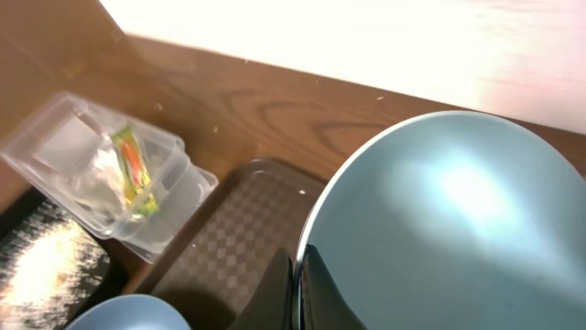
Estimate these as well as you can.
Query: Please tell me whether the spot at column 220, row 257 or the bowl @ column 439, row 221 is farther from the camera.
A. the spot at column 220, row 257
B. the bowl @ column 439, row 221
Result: A
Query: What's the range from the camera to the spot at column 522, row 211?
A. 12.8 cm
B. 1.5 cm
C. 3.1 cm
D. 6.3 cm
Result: A
